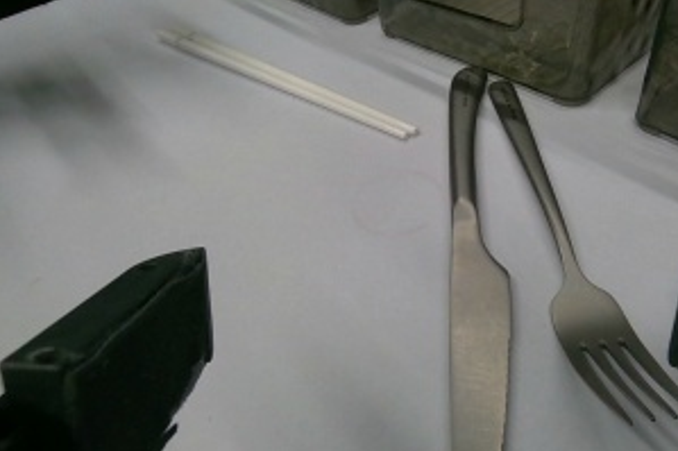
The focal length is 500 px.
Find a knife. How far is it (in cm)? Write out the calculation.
Pixel: (479, 275)
Endpoints: (452, 284), (509, 284)
Size in pixels = 509 - 452 = 57 px
Physical size ≈ 2.0 cm
Depth = focal length × physical size / size in pixels = 500 × 2.0 / 57 = 17.5 cm
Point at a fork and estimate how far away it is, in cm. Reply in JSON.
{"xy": [599, 338], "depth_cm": 15.5}
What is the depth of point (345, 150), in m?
0.244
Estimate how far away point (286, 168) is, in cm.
24.1
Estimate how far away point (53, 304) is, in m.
0.205
